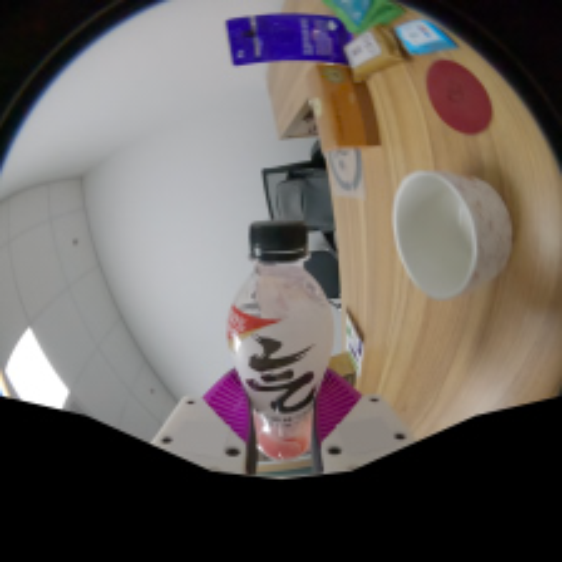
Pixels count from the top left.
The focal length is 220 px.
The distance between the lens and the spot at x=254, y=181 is 1460 millimetres.
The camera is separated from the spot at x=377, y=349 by 456 millimetres.
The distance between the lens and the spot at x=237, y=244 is 1639 millimetres.
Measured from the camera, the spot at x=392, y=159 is 243 millimetres away.
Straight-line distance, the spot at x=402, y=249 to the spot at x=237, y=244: 1560 millimetres.
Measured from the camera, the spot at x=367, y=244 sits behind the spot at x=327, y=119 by 168 millimetres.
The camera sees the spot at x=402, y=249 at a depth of 162 millimetres.
